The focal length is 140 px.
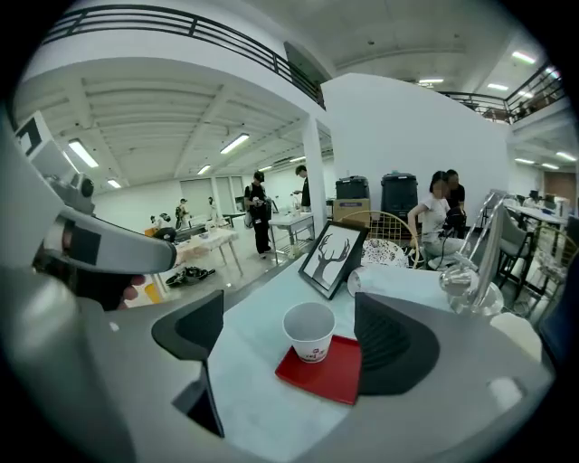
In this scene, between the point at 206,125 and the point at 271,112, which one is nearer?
the point at 206,125

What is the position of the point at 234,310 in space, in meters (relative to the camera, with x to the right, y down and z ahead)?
(-0.134, 0.209, 0.301)

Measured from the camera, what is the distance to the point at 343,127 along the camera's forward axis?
93.90 inches

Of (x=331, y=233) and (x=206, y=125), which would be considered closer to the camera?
(x=331, y=233)

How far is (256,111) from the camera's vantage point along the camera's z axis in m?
2.104

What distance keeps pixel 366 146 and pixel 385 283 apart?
2.874m

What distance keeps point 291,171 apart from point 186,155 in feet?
11.432

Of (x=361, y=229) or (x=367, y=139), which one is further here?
(x=367, y=139)

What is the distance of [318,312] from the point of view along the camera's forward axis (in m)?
0.189

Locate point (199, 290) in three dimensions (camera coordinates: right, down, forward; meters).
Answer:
(-1.370, 0.976, 1.792)

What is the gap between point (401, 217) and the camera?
1.748 metres

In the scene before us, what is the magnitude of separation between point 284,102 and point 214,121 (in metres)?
1.433

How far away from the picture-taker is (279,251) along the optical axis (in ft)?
7.963

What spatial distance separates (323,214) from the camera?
8.282 ft

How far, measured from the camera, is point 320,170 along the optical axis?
2383 mm

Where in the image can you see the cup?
(308, 331)

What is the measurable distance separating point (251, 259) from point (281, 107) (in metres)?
2.757

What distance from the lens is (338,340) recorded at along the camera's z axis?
191 mm
